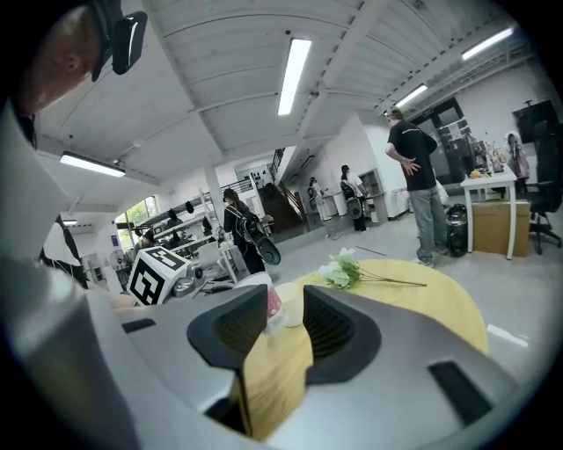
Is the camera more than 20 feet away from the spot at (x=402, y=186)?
no
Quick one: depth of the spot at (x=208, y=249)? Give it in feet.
7.6
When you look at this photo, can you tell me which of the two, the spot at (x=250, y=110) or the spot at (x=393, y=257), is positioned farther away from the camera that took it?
spot at (x=250, y=110)
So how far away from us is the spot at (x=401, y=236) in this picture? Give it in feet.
5.9
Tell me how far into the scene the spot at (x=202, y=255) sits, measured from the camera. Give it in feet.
7.4
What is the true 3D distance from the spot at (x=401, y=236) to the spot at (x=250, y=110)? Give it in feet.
11.1
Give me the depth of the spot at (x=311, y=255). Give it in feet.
8.4
